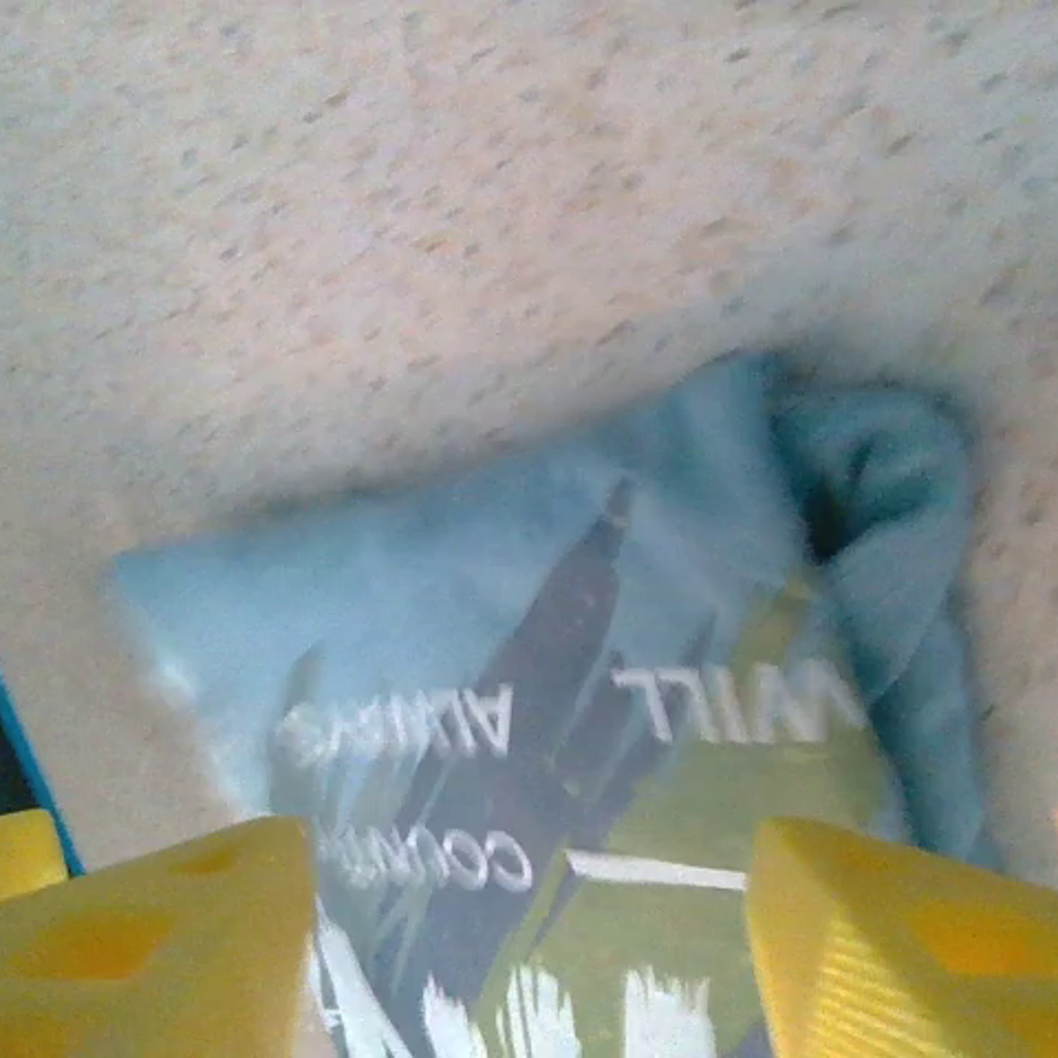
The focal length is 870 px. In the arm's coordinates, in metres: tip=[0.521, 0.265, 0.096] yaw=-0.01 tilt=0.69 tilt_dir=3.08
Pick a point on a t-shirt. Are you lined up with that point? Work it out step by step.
T-shirt: at (536, 640)
Spot straight below the gripper: (758, 647)
Gap right in the image ≈ -0.042 m
Gap up in the image ≈ -0.013 m
Image right, in the arm's axes = (cos(yaw), sin(yaw)) = (cos(-0.01), sin(-0.01)) = (1.000, -0.010)
Image up, in the arm's axes = (-sin(yaw), cos(yaw)) = (0.010, 1.000)
Move = gap right × image right + gap up × image up = -0.042 × (1.000, -0.010) + (-0.013) × (0.010, 1.000) = (-0.042, -0.013) m
Target = tip + move = (0.521, 0.265) + (-0.042, -0.013) = (0.479, 0.252) m
Distance to move = √((-0.042)² + (-0.013)²) = 0.044 m
Lined up (within 0.02 m)? 0.044 ≥ 0.02, so no
